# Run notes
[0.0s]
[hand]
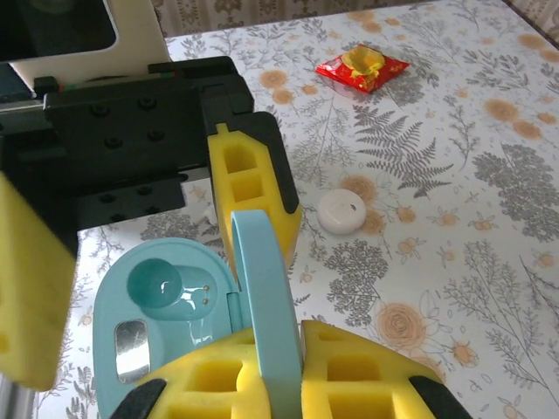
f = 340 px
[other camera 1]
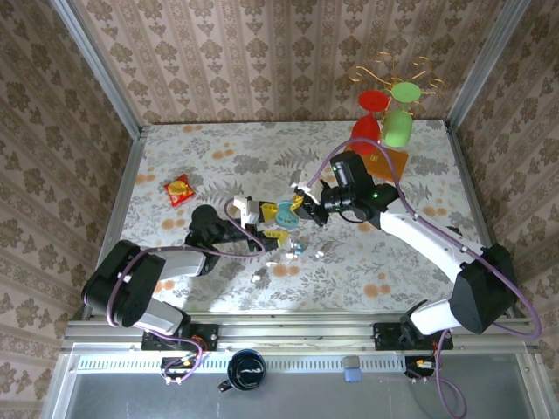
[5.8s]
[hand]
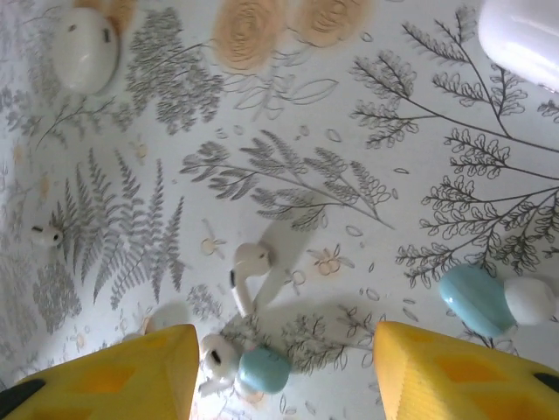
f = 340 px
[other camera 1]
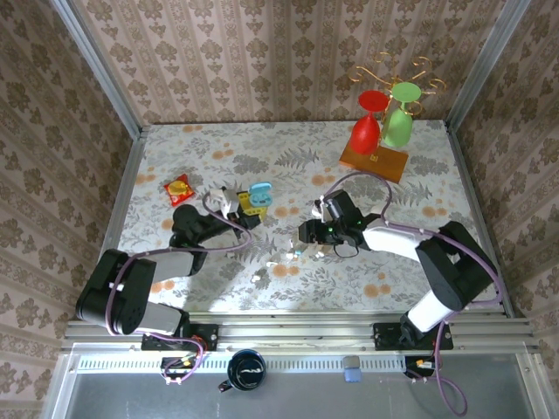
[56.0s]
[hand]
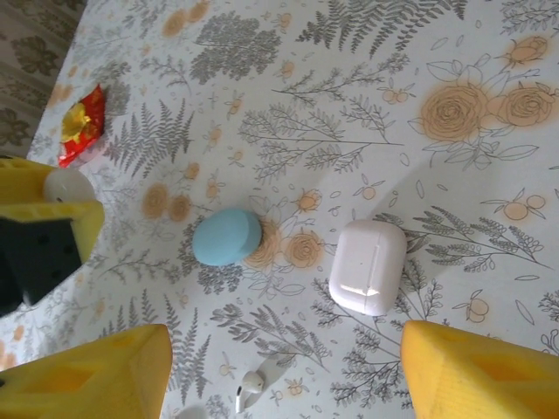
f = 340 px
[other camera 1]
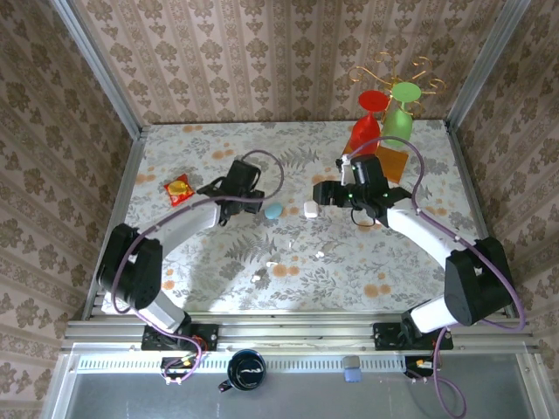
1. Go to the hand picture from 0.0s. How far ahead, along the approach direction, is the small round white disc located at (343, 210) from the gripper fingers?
About 236 mm
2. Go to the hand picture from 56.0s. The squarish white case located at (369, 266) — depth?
About 212 mm
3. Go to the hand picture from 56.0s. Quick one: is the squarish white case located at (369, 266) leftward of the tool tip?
No
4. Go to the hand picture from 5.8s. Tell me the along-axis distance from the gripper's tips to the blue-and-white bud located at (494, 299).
About 9 mm
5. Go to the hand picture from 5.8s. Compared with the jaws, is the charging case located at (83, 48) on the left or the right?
Left
